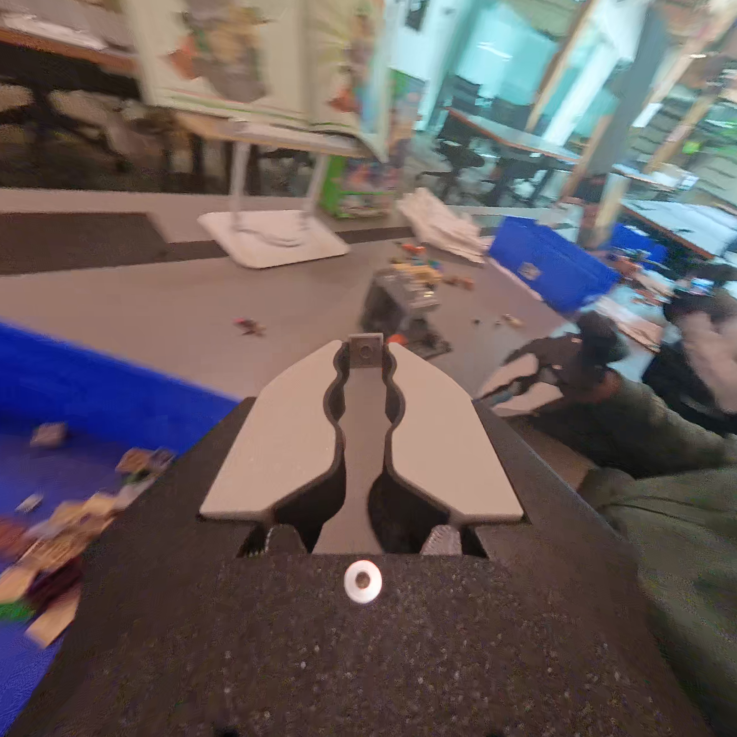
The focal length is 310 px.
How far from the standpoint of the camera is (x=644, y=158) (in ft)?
15.41

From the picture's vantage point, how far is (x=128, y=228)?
0.45m

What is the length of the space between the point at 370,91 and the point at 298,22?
11.8cm

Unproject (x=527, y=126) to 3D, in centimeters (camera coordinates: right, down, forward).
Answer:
(214.4, -325.9, 415.7)

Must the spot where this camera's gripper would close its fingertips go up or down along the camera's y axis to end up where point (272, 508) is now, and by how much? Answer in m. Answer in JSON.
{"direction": "down", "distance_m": 0.038}

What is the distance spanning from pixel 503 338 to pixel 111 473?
0.59 m

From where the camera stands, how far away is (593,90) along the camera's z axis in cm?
468.0

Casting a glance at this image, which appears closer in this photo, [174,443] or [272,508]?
[272,508]

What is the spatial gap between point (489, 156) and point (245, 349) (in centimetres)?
482.9

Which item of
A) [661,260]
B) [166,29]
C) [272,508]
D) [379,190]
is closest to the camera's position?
[272,508]

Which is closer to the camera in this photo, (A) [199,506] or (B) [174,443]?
(A) [199,506]

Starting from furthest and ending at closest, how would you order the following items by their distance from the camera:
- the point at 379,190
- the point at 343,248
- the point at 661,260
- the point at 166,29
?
the point at 661,260
the point at 379,190
the point at 343,248
the point at 166,29

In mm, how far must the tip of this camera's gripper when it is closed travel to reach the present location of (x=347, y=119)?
450

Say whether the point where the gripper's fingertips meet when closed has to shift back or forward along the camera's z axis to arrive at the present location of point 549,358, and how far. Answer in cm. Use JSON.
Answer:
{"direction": "forward", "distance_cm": 25.5}

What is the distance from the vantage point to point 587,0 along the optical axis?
3.67 meters

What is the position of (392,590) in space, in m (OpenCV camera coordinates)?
(0.004, 0.035, 0.048)

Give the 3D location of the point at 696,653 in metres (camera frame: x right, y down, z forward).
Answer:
(0.221, 0.192, 0.208)

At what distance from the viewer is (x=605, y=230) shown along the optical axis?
1126 mm

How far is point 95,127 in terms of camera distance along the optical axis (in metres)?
1.88

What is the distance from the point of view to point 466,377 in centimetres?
47.2

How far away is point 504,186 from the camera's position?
3.85 metres

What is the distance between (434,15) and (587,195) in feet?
19.07

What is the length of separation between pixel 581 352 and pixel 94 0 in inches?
80.71

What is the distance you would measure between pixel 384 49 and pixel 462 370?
1.674ft

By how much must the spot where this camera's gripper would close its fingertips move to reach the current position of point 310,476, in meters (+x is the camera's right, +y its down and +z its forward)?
(-0.012, 0.034, -0.074)

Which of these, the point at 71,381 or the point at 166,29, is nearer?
the point at 71,381

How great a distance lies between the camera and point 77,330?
32.2 centimetres
